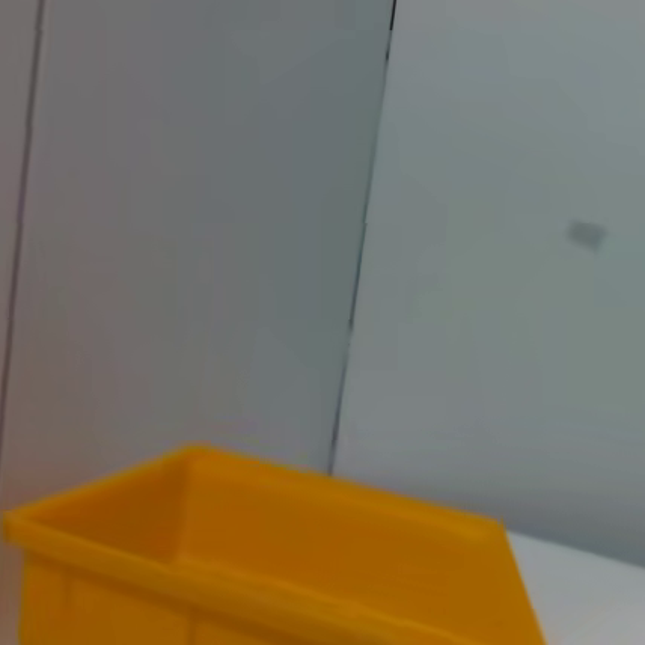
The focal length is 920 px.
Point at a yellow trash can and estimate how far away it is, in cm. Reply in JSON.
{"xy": [202, 552], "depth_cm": 50.3}
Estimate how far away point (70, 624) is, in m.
0.387
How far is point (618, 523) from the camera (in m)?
0.832
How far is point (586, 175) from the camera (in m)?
0.809
